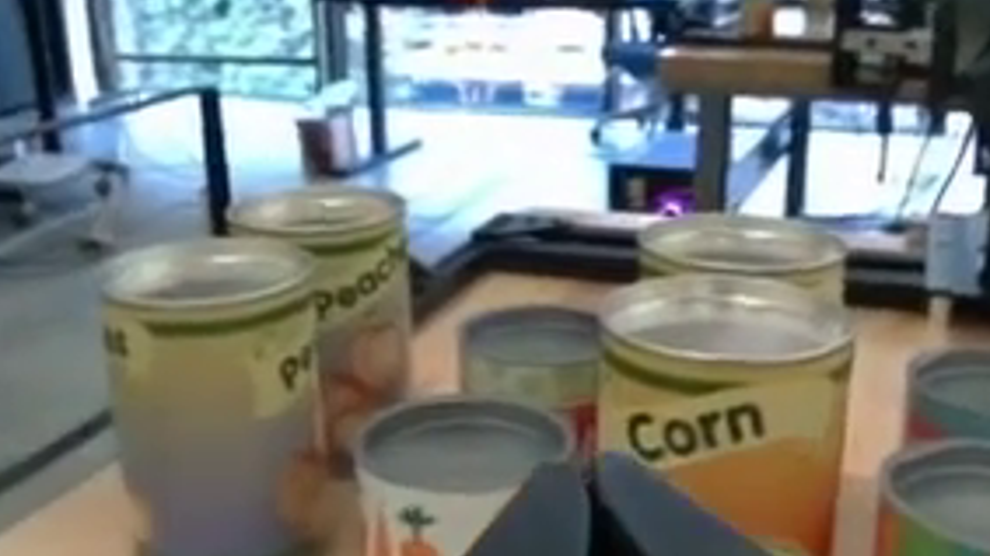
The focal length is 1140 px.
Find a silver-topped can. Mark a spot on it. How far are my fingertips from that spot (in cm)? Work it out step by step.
Where the fingertips would meet: pixel (581, 507), depth ≈ 11.0 cm
Silver-topped can: pixel (211, 319), depth ≈ 32.4 cm
Ahead = object depth - fingertip depth = 32.4 - 11.0 = 21.4 cm
Right of the fingertips ≈ -8.6 cm
Down from the fingertips ≈ -1.6 cm
Distance = √(ahead² + right² + down²) = √(21.4² + (-8.6)² + (-1.6)²) = 23.1 cm
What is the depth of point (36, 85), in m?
4.118
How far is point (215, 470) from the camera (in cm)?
33.9
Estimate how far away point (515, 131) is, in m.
4.526
